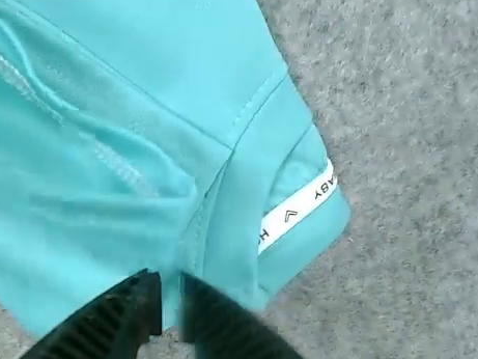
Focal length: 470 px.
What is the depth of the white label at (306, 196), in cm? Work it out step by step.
True span: about 3.8 cm
Edges: (260, 239), (334, 172)
Span in pixels = sqrt((334 - 260)^2 + (239 - 172)^2) = 100 px
Depth = focal length * true span / span in pixels = 470 * 3.8 / 100 = 17.9 cm
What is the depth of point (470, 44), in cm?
17.9
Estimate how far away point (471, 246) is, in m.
0.20
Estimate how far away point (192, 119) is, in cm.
15.8
